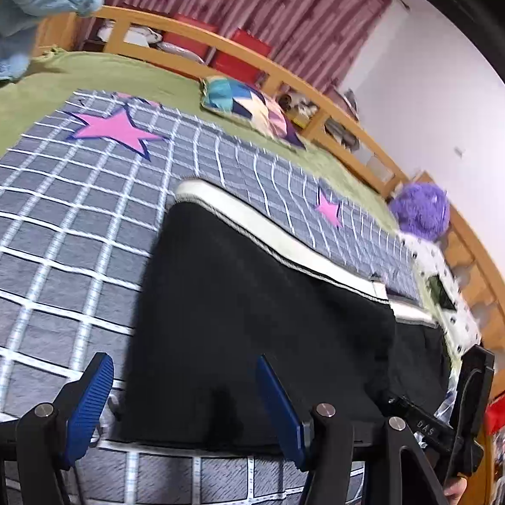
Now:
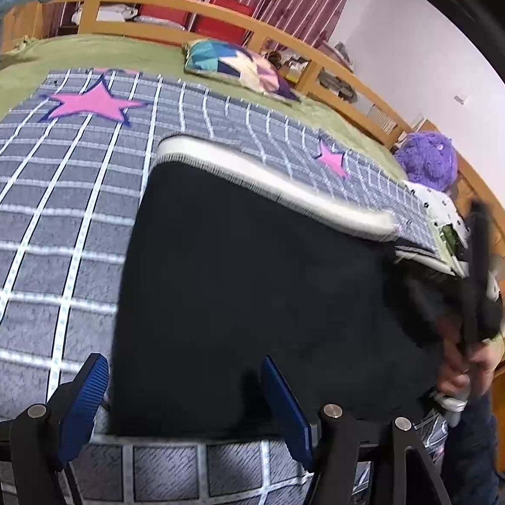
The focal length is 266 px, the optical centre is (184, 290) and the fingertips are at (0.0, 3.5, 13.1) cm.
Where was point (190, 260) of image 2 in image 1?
[201, 297]
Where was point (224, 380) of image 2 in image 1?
[224, 402]
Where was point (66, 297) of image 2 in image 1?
[87, 315]
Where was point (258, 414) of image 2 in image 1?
[249, 430]
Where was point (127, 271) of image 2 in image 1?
[143, 299]
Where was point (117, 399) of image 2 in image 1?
[126, 409]
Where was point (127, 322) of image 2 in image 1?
[141, 342]
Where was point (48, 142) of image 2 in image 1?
[73, 163]
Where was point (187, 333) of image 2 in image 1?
[195, 360]
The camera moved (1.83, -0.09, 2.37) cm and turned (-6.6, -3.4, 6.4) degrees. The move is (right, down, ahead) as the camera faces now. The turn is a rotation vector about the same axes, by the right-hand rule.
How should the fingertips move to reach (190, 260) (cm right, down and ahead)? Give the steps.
Match in image 1: (201, 297)
Lens distortion: small
With the camera's turn undone = (201, 297) rotated by (6.6, 3.4, -6.4) degrees = (216, 263)
Disparity in x = 216 - 190 = 26 px
Pixels from centre = 216 - 184 = 32 px
Depth = (focal length * move right - pixels from centre * move ahead) / disparity = (266 * 1.83 - 32 * 2.37) / 26 = (486.78 - 75.84) / 26 = 410.94 / 26 = 15.8 cm
Right of the camera = (x - centre x) * depth / focal length = (190 - 184) * 15.8 / 266 = 0.4 cm
Down from the camera = (y - centre y) * depth / focal length = (260 - 290) * 15.8 / 266 = -1.8 cm
Offset = (right, down, depth) - fingertips = (0.4, -1.8, 15.8) - (0.0, 3.5, 13.1) = (0.4, -5.3, 2.7) cm
Between the fingers? no
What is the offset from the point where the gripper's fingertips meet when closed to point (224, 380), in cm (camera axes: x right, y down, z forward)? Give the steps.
Match in image 1: (224, 402)
Lens distortion: small
With the camera's turn undone = (224, 402) rotated by (6.6, 3.4, -6.4) degrees = (249, 363)
Disparity in x = 249 - 224 = 25 px
Pixels from centre = 249 - 184 = 65 px
Depth = (focal length * move right - pixels from centre * move ahead) / disparity = (266 * 1.83 - 65 * 2.37) / 25 = (486.78 - 154.05) / 25 = 332.73 / 25 = 13.3 cm
Right of the camera: about 2.1 cm
Down from the camera: about 4.7 cm
Offset = (right, down, depth) - fingertips = (2.1, 4.7, 13.3) - (0.0, 3.5, 13.1) = (2.1, 1.2, 0.2) cm
Between the fingers? maybe
